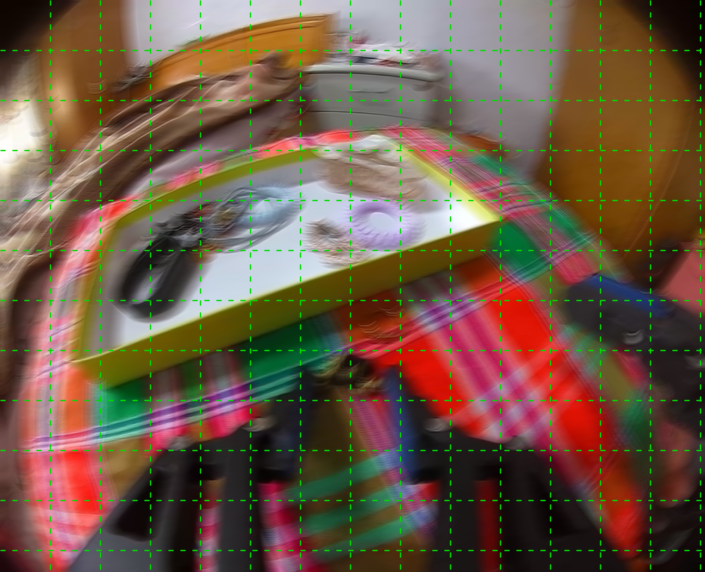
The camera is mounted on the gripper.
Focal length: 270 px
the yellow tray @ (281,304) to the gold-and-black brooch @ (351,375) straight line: 1.8 in.
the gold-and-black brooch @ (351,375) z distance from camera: 4.9 in.
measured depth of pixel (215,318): 4.3 in.
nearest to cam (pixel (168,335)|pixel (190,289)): Pixel (168,335).
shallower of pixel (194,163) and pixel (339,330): Pixel (339,330).
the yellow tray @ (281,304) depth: 4.8 in.
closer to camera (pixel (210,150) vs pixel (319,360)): Pixel (319,360).
